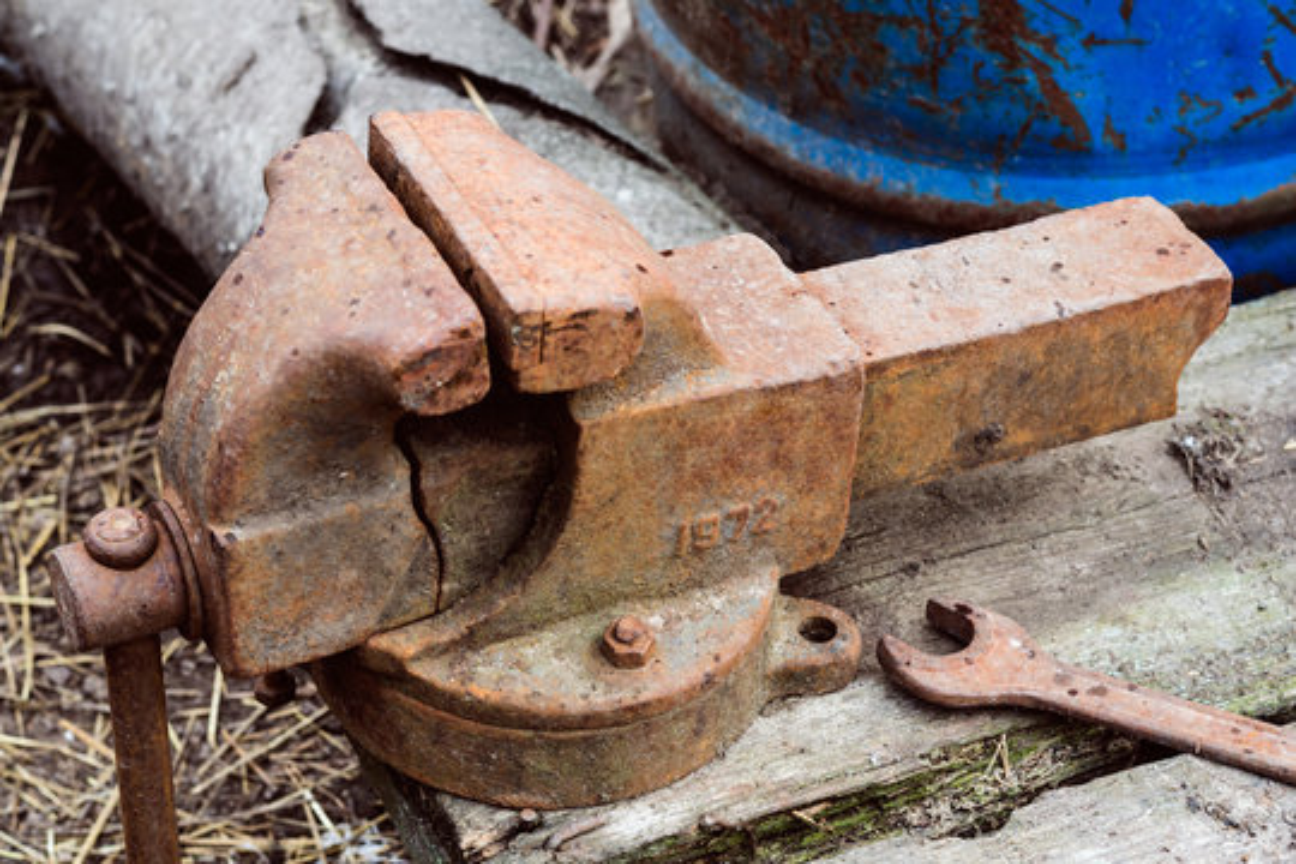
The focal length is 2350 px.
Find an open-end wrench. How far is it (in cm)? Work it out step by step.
Position in the image: (1071, 692)
Edge pixels: (884, 639), (1292, 759)
Apparent size = sqrt((1292 - 884)**2 + (759 - 639)**2) = 425 px
Actual size ~ 14.4 cm
Depth = focal length * actual size / apparent size = 2350 * 14.4 / 425 = 79.6 cm
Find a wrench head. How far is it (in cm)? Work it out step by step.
Position in the image: (970, 666)
Edge pixels: (879, 658), (1050, 658)
Apparent size = 1050 - 879 = 171 px
Actual size ~ 5.8 cm
Depth = focal length * actual size / apparent size = 2350 * 5.8 / 171 = 79.7 cm
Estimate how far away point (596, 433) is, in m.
0.718
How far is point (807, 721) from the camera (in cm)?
80.1
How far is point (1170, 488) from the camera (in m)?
0.898
